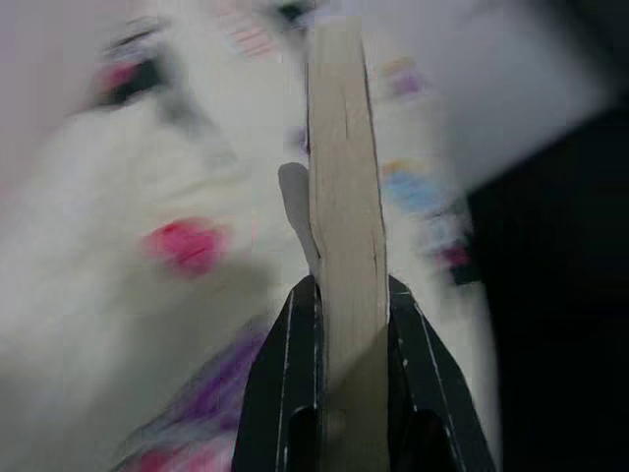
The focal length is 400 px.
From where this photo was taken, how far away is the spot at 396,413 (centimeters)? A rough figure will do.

7

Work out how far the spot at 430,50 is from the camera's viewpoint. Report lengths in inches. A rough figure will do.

36

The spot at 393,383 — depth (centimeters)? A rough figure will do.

8

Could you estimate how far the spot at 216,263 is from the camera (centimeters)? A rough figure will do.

39

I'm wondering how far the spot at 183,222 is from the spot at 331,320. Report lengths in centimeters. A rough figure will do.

34

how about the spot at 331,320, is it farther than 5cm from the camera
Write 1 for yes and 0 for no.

1

